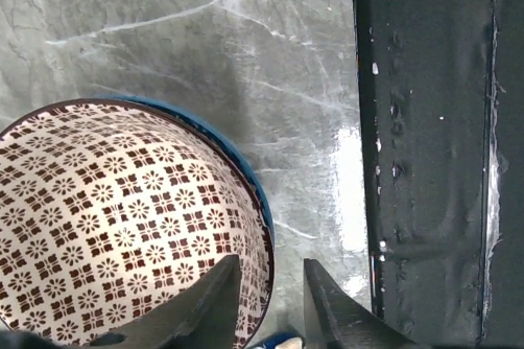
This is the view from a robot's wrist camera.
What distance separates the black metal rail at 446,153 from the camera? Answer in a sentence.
The range from the camera to the black metal rail at 446,153 is 8.7 in.
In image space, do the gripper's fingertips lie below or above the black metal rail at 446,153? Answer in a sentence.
The gripper's fingertips appear below the black metal rail at 446,153 in the picture.
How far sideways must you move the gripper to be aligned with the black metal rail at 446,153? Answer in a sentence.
The lateral offset of the black metal rail at 446,153 from the gripper fingertips is 3.6 in right.
